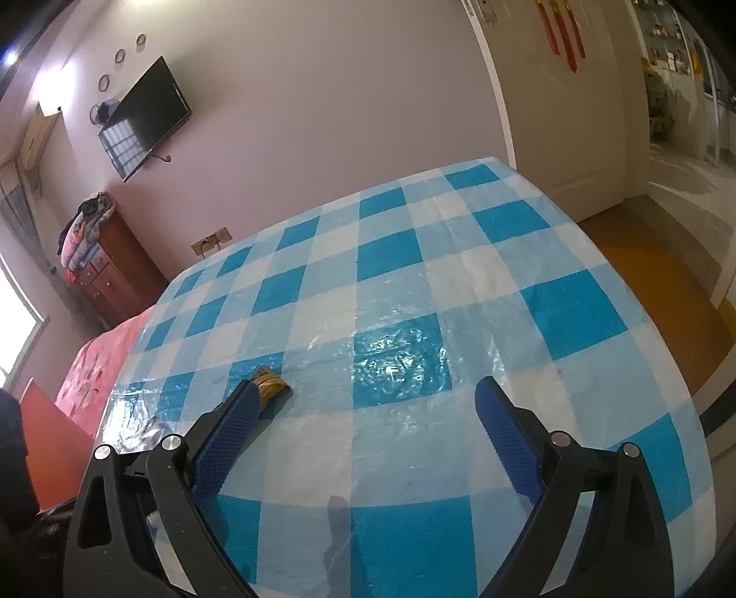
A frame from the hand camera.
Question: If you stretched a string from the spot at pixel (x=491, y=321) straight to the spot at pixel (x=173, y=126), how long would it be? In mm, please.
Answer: 1629 mm

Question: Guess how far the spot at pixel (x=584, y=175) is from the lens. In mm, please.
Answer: 848 mm

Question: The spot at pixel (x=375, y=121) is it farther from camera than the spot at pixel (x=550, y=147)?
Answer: yes

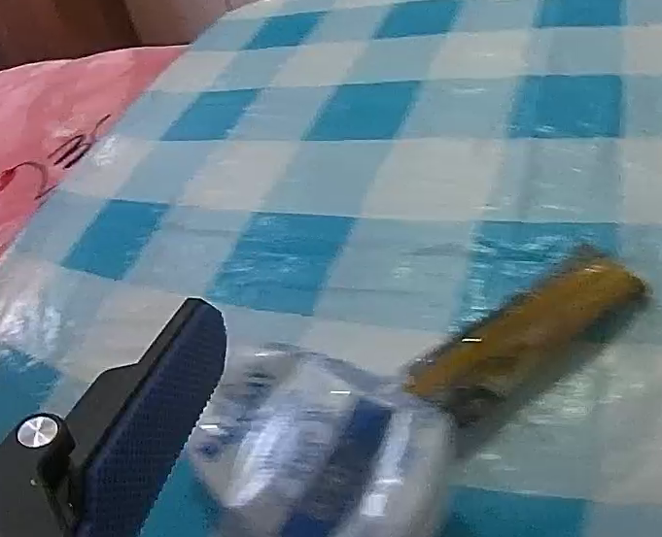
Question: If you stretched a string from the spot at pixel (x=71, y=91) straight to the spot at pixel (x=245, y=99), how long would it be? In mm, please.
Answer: 551 mm

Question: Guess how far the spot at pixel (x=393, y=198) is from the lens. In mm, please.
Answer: 272 mm

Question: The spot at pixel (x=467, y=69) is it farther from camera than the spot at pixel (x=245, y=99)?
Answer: no

